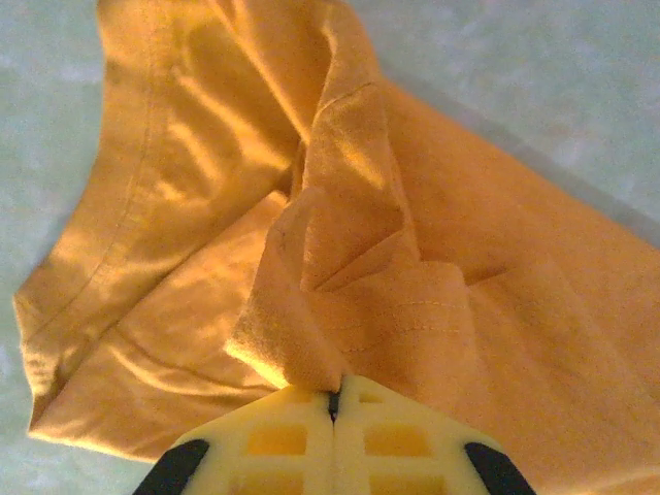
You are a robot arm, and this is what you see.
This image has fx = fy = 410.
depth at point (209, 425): 0.069 m
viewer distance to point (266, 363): 0.093 m
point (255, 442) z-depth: 0.070 m
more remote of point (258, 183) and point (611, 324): Point (611, 324)
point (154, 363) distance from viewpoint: 0.199 m
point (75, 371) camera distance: 0.197 m
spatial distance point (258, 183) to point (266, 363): 0.108 m
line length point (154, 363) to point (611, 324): 0.244 m
